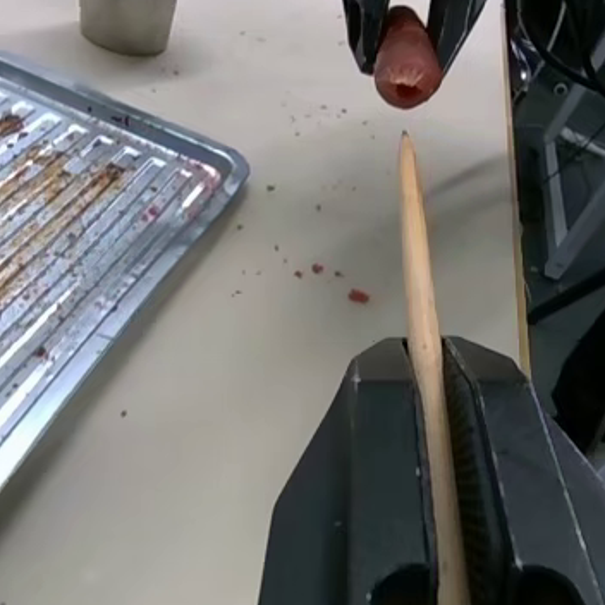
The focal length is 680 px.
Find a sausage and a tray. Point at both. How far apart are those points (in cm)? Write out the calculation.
Sausage: at (406, 66), depth ≈ 18.5 cm
Tray: at (9, 210), depth ≈ 25.7 cm
Offset in the image plane ≈ 14.9 cm
Depth offset = 25.7 - 18.5 = 7.2 cm
Total distance = √(offset in the image plane² + depth offset²) = √(14.9² + 7.2²) = 16.5 cm
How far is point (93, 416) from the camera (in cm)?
20.7
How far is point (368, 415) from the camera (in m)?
0.072
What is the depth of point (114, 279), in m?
0.245
